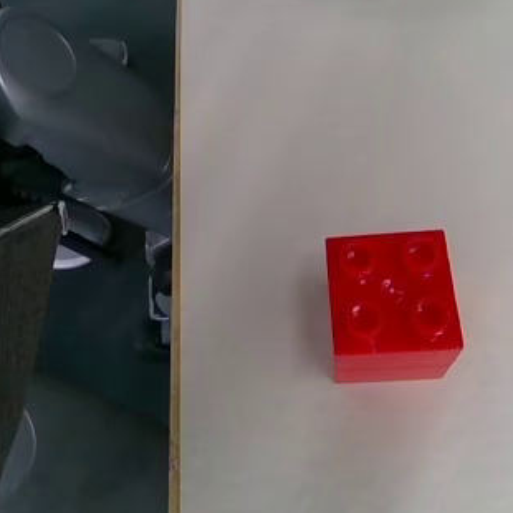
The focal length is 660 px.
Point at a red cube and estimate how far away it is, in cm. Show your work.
Pixel: (394, 303)
Edges: (329, 312), (456, 302)
Span in the image = sqrt((456 - 329)^2 + (312 - 302)^2) = 127 px
Physical span ≈ 3.1 cm
Distance from the camera = focal length * physical span / span in the image = 660 * 3.1 / 127 = 16.1 cm
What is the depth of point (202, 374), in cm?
19.1
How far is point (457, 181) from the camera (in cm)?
21.3
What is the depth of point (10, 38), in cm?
40.2
